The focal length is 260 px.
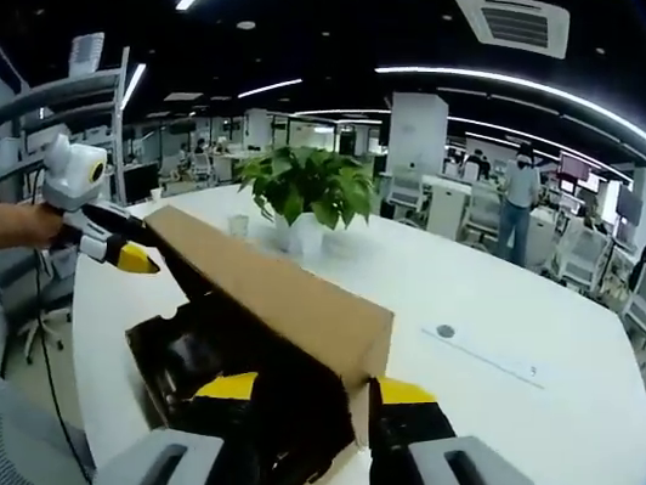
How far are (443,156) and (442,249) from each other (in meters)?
5.081

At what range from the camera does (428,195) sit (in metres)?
3.140

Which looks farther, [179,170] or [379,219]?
[179,170]

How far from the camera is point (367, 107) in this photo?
17.759 feet

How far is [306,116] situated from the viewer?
5794mm

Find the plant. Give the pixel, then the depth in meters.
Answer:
(309, 189), 0.623 meters

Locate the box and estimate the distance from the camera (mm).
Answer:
(174, 365), 270 mm

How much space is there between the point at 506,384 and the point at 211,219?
1093 millimetres

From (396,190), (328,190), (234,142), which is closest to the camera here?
(328,190)

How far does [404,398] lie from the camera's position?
8.3 cm

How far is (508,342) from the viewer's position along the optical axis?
1.323 feet

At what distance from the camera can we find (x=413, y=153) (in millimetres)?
5092

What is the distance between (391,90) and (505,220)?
4228 mm

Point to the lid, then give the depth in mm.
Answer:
[277,292], 132 mm

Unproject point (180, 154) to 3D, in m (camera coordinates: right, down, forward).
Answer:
(-3.413, -2.170, 5.268)

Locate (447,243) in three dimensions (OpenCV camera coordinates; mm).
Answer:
(483, 0, 916)

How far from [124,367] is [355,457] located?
36.8 centimetres

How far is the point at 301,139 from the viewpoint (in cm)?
588.6

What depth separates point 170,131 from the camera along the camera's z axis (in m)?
5.183

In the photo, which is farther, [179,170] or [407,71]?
[179,170]
